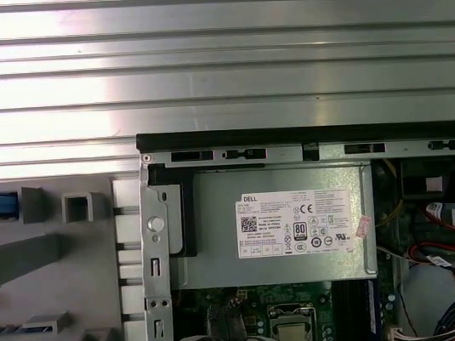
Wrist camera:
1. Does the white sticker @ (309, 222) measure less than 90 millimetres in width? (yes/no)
yes
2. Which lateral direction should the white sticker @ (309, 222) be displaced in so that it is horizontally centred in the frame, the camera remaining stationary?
left
